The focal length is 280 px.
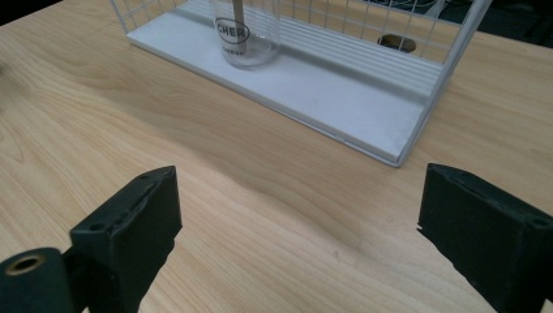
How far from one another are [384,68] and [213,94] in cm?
19.6

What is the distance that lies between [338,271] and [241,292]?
7.1cm

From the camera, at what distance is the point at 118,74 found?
362 millimetres

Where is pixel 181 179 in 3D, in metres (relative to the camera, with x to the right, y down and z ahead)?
(-0.086, 0.021, 0.260)

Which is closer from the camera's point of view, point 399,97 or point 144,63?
point 399,97

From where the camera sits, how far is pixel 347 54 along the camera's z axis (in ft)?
1.101

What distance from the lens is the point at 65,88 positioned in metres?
0.351

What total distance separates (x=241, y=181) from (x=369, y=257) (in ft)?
0.401

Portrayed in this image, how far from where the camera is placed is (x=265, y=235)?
22.5 cm

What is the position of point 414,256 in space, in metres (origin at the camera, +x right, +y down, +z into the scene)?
(0.103, 0.074, 0.210)

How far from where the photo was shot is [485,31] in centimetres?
151.8

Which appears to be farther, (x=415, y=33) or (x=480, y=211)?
(x=415, y=33)

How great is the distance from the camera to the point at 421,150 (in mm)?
267

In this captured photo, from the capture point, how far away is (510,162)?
10.02 inches

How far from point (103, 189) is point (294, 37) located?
279 mm

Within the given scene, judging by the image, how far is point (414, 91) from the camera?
29.0cm

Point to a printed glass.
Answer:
(245,31)

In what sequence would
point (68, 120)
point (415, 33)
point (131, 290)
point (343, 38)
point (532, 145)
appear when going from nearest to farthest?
point (131, 290) → point (532, 145) → point (68, 120) → point (343, 38) → point (415, 33)
